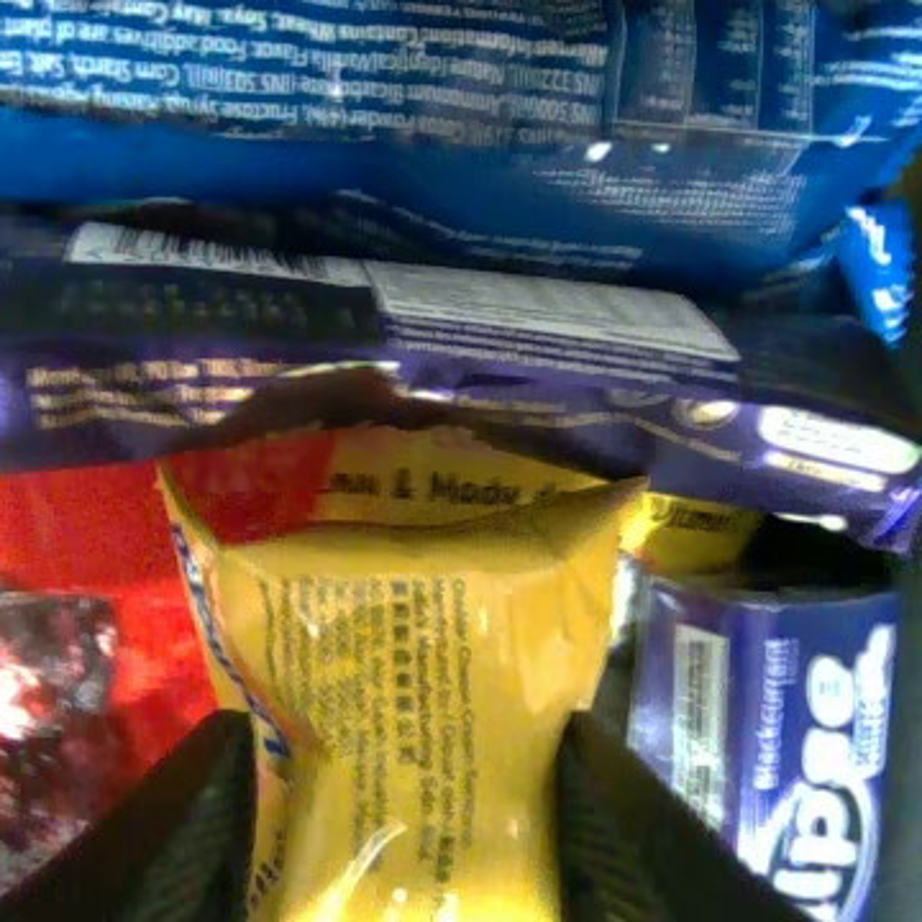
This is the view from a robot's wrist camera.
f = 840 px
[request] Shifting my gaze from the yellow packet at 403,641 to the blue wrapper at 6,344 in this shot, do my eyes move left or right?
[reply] left
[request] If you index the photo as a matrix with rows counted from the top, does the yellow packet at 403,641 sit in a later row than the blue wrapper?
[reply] yes
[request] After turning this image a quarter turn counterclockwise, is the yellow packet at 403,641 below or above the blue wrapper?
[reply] above
